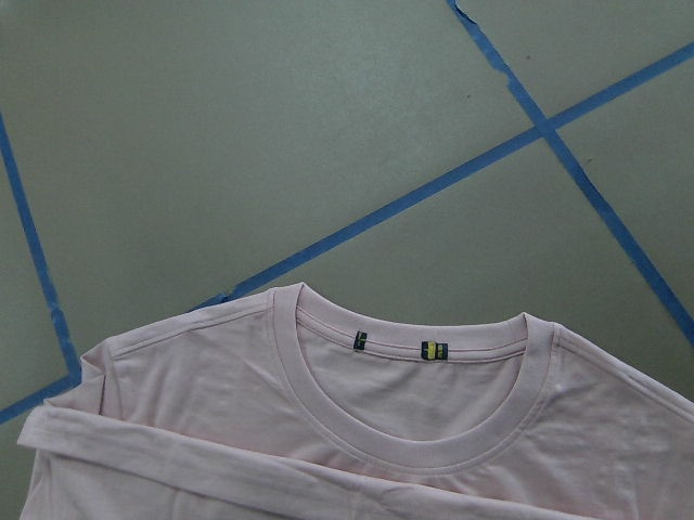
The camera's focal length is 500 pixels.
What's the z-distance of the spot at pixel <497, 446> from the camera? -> 31.4 cm.
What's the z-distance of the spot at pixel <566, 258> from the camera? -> 33.9 cm.
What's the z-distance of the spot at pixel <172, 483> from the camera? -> 33.7 cm.
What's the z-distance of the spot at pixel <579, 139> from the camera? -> 36.0 cm.
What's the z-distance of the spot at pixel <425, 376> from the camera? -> 33.3 cm.
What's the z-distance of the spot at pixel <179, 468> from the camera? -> 33.8 cm.
